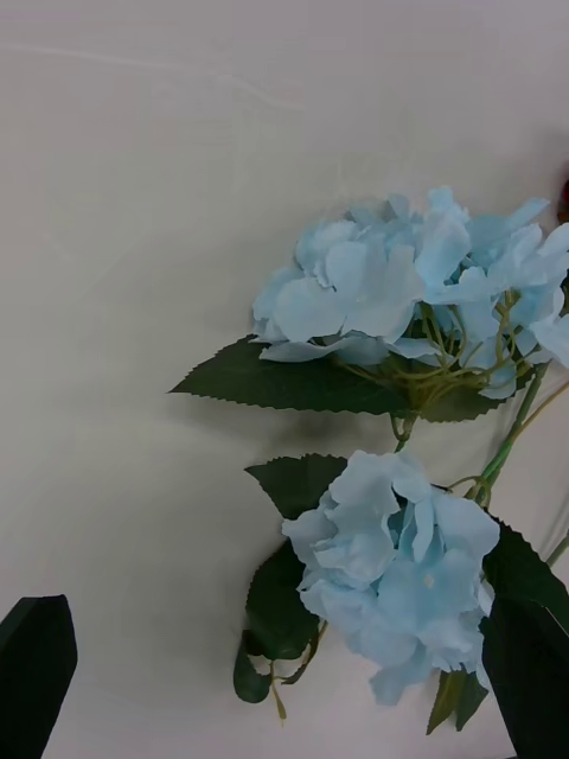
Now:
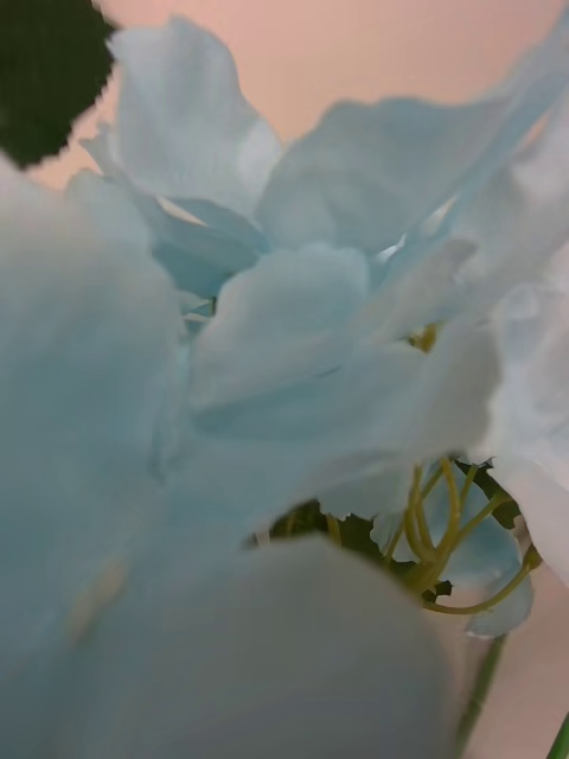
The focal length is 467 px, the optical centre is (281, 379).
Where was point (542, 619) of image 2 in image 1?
[537, 410]
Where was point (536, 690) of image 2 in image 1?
[525, 461]
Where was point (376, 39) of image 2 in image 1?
out of view
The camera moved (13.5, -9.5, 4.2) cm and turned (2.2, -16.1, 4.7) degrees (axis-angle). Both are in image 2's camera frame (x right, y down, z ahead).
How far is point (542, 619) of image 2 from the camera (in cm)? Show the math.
In image 1: (537, 410)
Lens distortion: small
Corrected for the turn = (537, 410) rotated by (-2.2, 16.1, -4.7) degrees = (749, 405)
Shift in y = 405 - 619 = -214 px
Pixels from centre = 405 - 379 = 26 px
Depth = (focal length * move down - pixels from centre * move ahead) / shift = (467 * (-9.5) - 26 * 4.2) / (-214) = (-4436.5 - 109.2) / (-214) = -4545.7 / (-214) = 21.2 cm
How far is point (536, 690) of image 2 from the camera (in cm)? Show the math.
In image 1: (525, 461)
Lens distortion: too large to triangulate
Estimated depth ~ 21.4 cm
